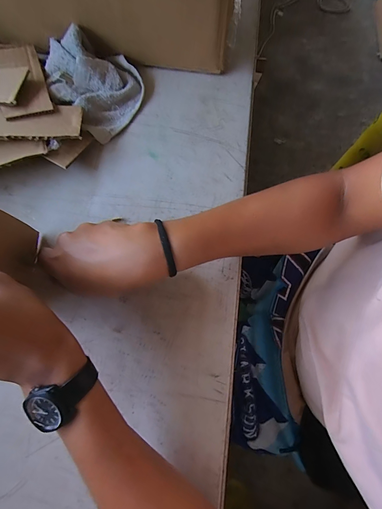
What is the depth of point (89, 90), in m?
0.346
